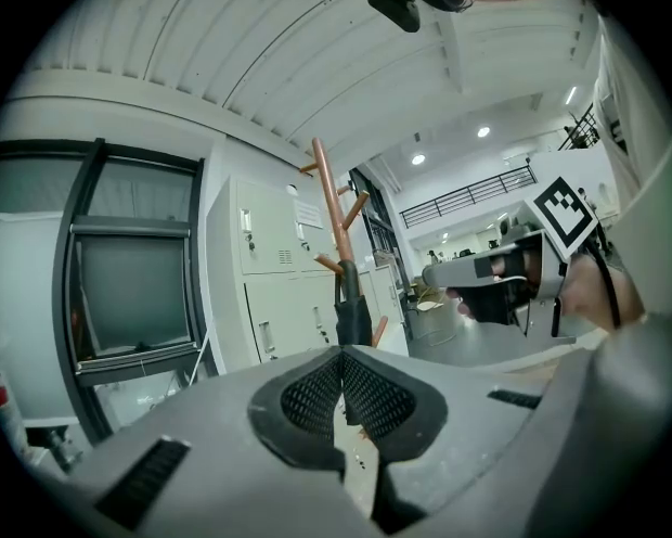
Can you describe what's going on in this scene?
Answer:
A gripper with dark mesh-like pads is in the foreground, facing a wooden stand with short pegs. Pale lockers and a dark-framed window are behind it. On the right, a hand holds another device with a black and white marker on it.
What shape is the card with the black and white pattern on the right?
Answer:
Square, tilted like a diamond
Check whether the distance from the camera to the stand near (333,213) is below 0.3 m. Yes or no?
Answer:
no
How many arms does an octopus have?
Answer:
Eight
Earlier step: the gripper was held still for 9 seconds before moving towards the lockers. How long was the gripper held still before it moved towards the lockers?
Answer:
9 seconds
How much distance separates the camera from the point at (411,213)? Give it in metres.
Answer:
6.50 m
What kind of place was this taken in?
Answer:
It is a bright indoor room with white walls, metal lockers and a railed upper level.
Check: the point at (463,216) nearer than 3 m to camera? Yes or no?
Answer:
no
